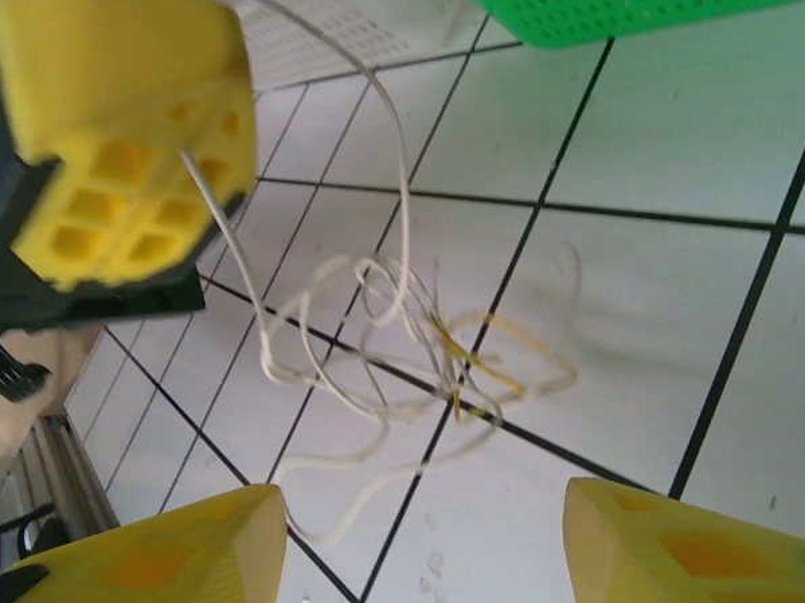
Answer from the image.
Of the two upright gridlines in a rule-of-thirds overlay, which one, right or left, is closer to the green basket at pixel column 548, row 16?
right
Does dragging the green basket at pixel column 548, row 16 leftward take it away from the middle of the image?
no
